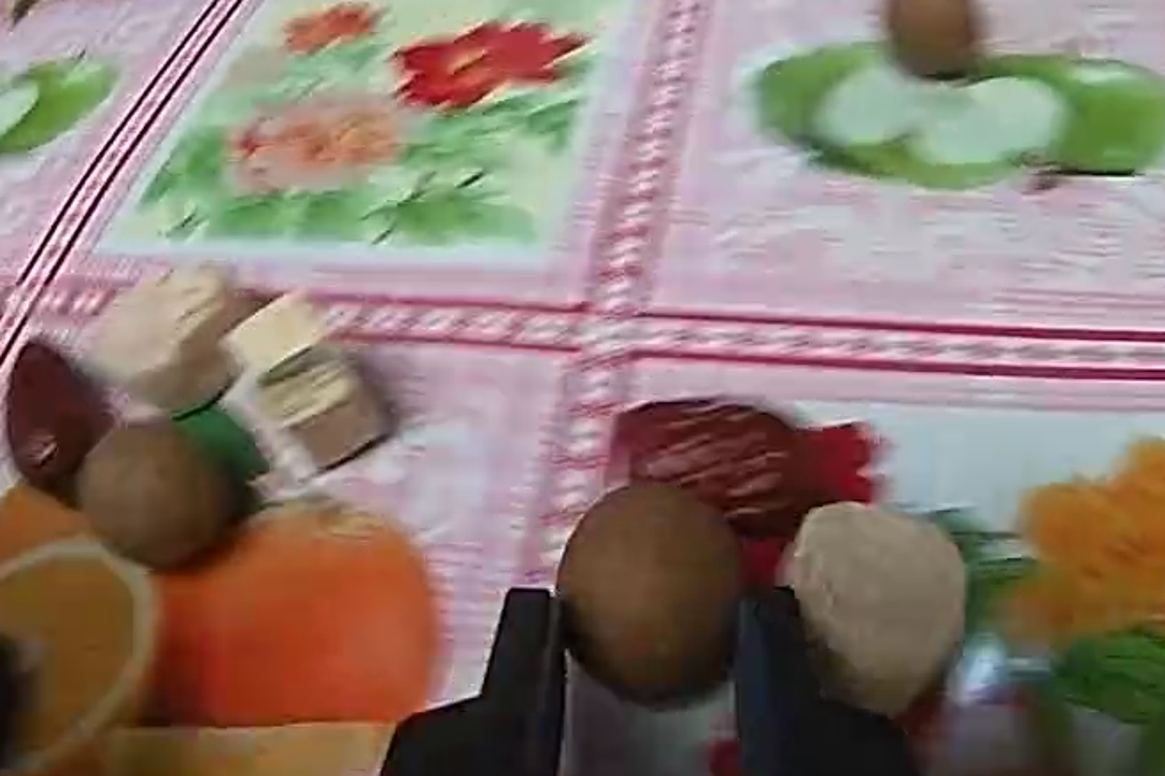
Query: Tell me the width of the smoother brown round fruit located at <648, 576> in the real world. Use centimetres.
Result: Around 2.0 cm
